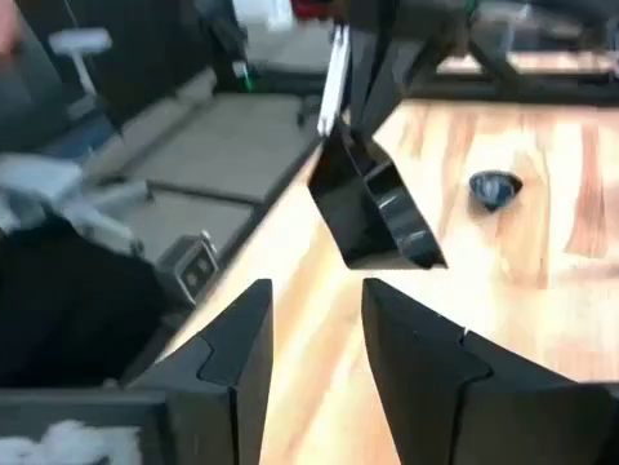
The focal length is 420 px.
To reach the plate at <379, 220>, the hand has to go right.
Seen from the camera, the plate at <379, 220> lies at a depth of 20.0 cm.
